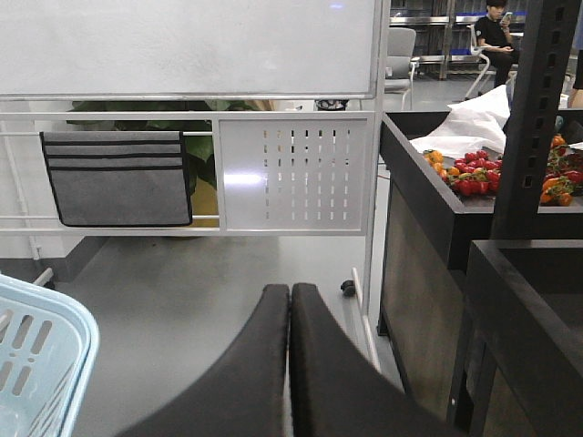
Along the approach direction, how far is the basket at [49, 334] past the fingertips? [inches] It's 9.3 in.
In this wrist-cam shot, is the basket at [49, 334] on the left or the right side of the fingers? The answer is left.
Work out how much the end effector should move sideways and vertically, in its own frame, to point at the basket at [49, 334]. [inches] Go 8.4 in left and 7.2 in down.
